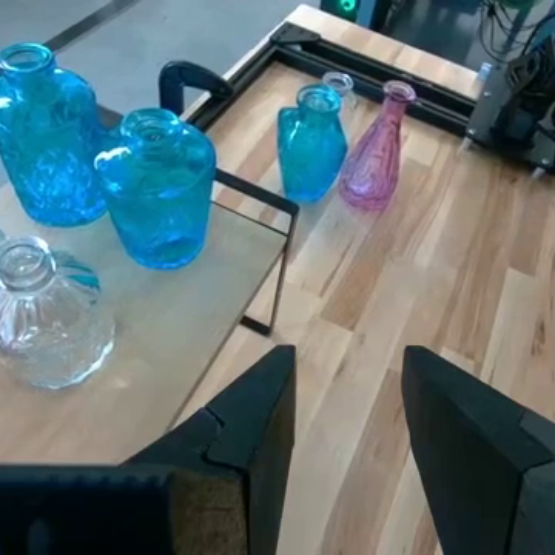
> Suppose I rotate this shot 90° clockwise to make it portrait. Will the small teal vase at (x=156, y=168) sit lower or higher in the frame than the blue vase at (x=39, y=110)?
lower
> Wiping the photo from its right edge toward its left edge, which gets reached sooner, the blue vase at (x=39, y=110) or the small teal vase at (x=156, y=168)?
the small teal vase
